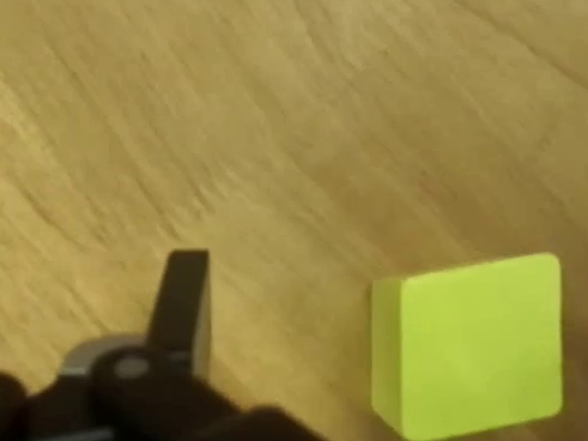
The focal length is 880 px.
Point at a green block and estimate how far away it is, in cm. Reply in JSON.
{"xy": [467, 319], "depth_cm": 15.3}
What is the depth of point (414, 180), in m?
0.190
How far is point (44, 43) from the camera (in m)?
0.190
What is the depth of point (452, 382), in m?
0.152
